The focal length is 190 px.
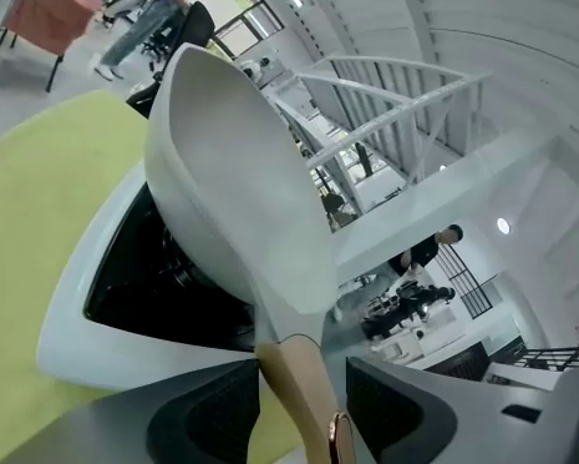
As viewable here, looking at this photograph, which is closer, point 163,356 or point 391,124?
point 163,356

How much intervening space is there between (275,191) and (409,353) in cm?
326.9

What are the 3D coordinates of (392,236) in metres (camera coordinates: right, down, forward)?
(0.537, 0.010, 0.902)

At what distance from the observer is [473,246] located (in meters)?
4.588

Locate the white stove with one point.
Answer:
(95,344)

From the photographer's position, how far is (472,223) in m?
4.866

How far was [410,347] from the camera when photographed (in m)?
2.226

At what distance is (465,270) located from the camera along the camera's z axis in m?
4.459

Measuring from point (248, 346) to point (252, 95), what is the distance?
0.312 meters

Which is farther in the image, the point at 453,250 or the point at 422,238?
the point at 453,250

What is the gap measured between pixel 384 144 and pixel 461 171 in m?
0.593

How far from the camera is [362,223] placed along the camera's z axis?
1.021 m

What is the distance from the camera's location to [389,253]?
1.007m

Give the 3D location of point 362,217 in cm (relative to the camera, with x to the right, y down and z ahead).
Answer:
(42.0, -9.1, 104.2)

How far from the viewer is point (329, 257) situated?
283 mm

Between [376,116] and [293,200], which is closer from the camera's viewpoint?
[293,200]

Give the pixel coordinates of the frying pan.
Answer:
[239, 181]

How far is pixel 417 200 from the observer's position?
90.6cm

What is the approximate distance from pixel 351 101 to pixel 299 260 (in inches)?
60.97
